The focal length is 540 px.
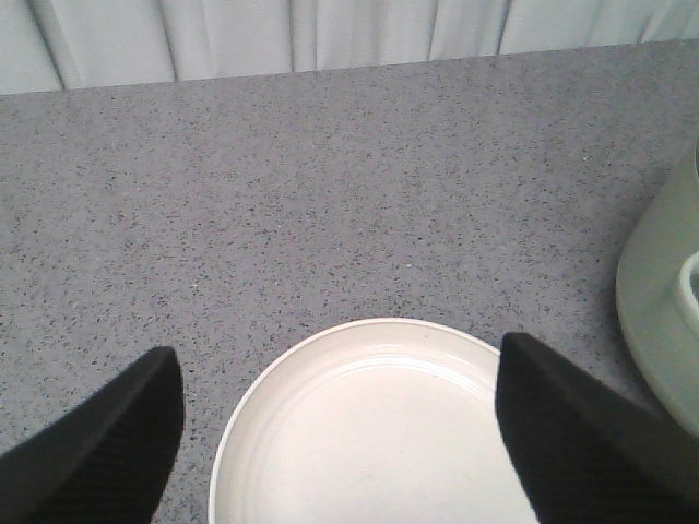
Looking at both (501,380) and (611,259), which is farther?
(611,259)

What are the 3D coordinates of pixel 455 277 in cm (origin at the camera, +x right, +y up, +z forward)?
(9.0, -3.0, 40.8)

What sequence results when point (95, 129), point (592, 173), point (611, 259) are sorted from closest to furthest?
point (611, 259) < point (592, 173) < point (95, 129)

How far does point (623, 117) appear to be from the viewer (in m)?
0.551

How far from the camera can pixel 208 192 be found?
47.7 cm

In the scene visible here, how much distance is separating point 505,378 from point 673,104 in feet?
1.916

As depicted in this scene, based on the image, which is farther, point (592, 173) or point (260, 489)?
point (592, 173)

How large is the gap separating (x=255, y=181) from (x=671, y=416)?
354 mm

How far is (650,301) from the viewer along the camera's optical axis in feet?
1.013

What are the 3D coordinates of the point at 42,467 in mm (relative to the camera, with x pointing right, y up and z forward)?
(-38, -30, 71)

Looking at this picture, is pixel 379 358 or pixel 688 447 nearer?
pixel 688 447

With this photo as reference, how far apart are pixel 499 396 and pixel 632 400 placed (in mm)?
280

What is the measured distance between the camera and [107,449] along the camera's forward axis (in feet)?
0.253

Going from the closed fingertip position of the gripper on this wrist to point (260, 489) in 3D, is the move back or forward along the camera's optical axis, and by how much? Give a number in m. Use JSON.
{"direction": "forward", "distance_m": 0.170}

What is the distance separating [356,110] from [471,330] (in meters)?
0.283

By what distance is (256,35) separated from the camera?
582mm

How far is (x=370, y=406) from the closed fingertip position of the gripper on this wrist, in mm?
219

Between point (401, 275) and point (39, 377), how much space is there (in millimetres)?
256

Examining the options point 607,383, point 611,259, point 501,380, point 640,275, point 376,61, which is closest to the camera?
point 501,380

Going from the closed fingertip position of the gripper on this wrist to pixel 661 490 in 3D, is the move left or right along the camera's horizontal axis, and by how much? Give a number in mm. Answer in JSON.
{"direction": "right", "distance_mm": 37}

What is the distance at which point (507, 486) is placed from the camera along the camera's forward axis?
0.296 m

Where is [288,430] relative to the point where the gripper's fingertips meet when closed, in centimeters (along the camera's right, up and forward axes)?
(-2.8, -8.1, 19.3)

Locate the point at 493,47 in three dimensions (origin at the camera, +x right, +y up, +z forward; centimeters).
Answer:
(18.5, 22.6, 64.1)

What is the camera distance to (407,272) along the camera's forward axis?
41.1cm

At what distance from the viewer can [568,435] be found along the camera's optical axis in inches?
3.29

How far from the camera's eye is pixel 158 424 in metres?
0.097

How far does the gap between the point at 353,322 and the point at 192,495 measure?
134 mm
